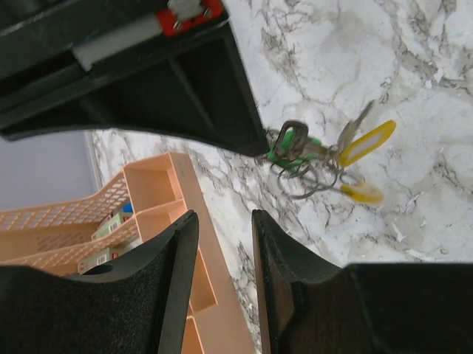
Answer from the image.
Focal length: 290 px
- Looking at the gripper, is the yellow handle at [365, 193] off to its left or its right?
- right
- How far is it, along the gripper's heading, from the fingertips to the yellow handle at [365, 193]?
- 11.1 cm
